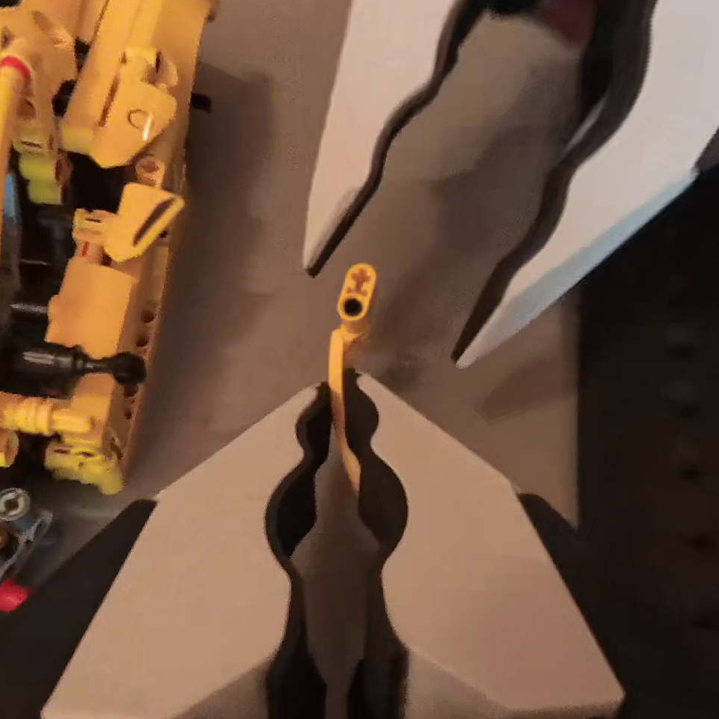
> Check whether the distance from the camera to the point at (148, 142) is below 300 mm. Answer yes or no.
yes
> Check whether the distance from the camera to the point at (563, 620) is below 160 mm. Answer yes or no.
yes
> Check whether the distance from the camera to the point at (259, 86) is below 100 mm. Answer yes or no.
no
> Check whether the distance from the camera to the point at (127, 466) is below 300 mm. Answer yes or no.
yes
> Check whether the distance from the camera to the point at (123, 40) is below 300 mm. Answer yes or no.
yes
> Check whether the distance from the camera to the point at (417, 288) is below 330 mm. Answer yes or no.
yes
